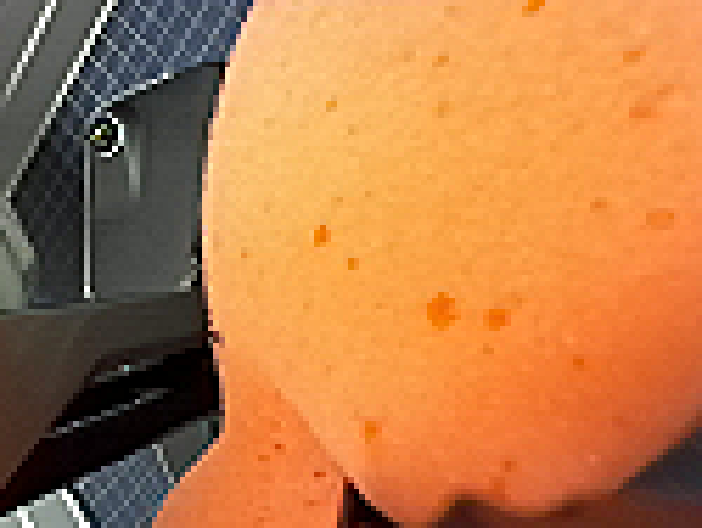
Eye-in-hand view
Question: Could you estimate how far the spot at (x=182, y=58) is from the camera? Reply in plain English.
Answer: The camera is 918 mm from the spot at (x=182, y=58).

Question: Estimate the extra distance from the camera to the spot at (x=8, y=137) compared with the spot at (x=148, y=210). Reply in plain English.
Answer: By about 371 mm.

Question: Give the 3D distance separating the spot at (x=148, y=210) and the spot at (x=199, y=75). Reply in plain English.
Answer: Just about 172 mm.

Question: How much more distant than the spot at (x=182, y=233) is the spot at (x=210, y=30)? Reply in plain English.
Answer: Looks like 333 mm.

Question: Which one's further back, the spot at (x=216, y=25) or the spot at (x=199, y=75)? Reply in plain English.
Answer: I'd go with the spot at (x=216, y=25).

